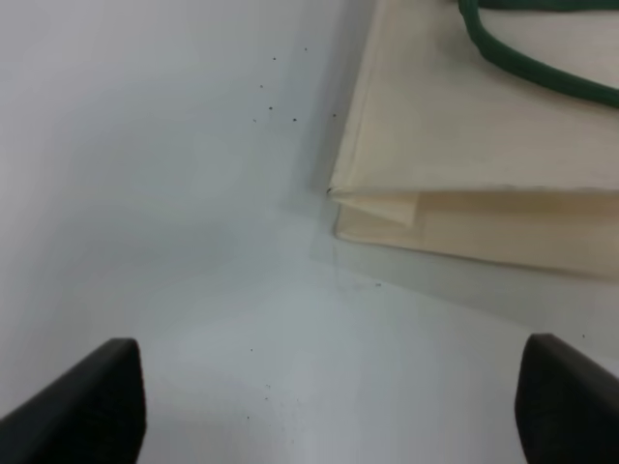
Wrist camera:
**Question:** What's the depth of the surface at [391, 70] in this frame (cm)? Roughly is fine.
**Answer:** Approx. 47 cm

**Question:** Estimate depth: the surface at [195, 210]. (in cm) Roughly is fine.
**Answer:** Approx. 42 cm

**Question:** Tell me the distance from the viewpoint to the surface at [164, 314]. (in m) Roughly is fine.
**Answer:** Approx. 0.38 m

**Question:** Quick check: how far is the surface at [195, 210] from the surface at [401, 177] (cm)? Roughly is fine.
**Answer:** Approx. 15 cm

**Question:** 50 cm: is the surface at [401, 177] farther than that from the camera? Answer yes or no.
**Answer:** No

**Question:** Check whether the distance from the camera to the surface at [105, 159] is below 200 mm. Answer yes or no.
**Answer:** No

